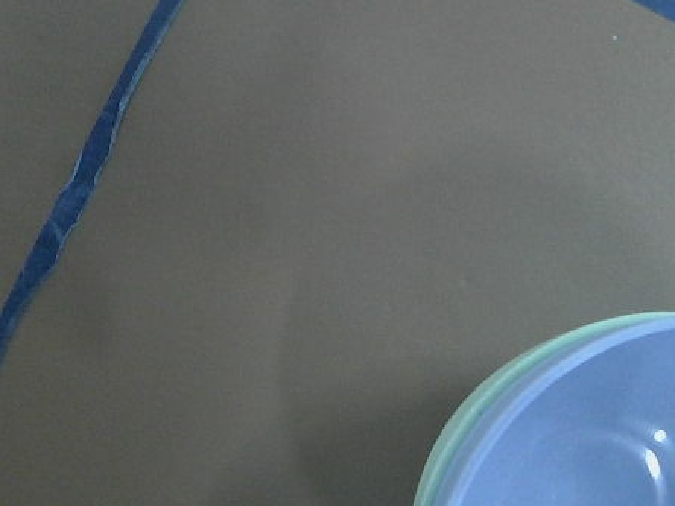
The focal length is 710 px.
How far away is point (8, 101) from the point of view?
25.6cm

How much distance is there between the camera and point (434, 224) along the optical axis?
0.265 meters

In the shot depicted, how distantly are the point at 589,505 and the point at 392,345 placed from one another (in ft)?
0.281

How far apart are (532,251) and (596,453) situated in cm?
7.7

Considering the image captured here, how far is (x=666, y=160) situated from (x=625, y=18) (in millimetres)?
58

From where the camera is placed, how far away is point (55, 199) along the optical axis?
0.837 ft

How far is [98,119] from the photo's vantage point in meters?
0.257

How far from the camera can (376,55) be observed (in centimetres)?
26.8

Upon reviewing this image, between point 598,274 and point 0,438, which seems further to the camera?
point 598,274

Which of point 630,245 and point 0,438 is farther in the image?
point 630,245

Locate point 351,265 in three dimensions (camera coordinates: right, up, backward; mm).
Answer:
(5, -5, -261)

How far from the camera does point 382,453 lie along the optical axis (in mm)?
258

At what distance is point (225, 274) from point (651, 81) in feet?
0.598

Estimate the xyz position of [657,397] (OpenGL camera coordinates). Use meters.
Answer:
(0.103, -0.047, -0.223)

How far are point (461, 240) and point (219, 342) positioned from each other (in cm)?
9.7

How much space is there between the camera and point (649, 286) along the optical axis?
27.0 cm

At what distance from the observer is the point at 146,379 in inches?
9.97

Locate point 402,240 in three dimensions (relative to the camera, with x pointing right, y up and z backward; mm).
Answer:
(24, 5, -264)

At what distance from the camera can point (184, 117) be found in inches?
10.26

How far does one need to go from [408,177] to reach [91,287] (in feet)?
0.399
